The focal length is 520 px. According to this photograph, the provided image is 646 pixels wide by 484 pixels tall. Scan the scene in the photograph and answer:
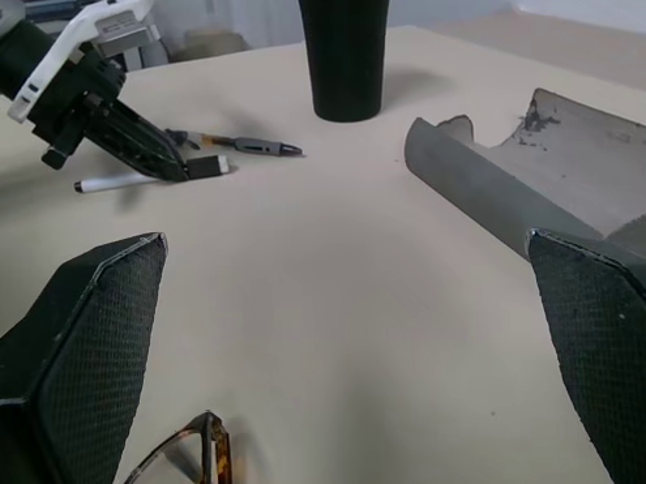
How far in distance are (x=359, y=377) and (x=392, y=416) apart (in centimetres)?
2.2

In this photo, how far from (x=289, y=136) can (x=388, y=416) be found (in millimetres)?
285

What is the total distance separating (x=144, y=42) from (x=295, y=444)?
24.7cm

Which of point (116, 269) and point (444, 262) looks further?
point (444, 262)

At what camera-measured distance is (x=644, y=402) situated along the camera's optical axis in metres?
0.070

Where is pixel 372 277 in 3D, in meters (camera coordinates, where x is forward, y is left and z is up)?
(0.265, -0.025, -0.018)

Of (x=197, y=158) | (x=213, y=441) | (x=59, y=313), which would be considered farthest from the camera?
(x=197, y=158)

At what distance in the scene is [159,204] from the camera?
0.340 meters

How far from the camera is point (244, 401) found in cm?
20.1

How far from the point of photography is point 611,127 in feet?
1.151

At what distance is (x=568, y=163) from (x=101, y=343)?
0.342m

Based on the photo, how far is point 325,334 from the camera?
230 millimetres

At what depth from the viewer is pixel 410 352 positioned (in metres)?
0.218

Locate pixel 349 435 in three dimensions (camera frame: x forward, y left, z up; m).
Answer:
(0.187, -0.009, -0.069)

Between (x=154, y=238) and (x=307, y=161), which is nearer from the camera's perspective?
(x=154, y=238)

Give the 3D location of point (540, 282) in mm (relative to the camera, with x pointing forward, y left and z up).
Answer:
(100, -41, -8)

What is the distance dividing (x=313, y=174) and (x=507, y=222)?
0.461 feet

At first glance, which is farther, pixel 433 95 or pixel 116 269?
pixel 433 95

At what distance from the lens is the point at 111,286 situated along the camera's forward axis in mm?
74

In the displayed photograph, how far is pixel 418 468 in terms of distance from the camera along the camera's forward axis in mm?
174

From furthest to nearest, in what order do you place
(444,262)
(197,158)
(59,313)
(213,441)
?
(197,158) → (444,262) → (213,441) → (59,313)

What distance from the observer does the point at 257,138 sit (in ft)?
1.402

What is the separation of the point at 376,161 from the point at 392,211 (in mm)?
72
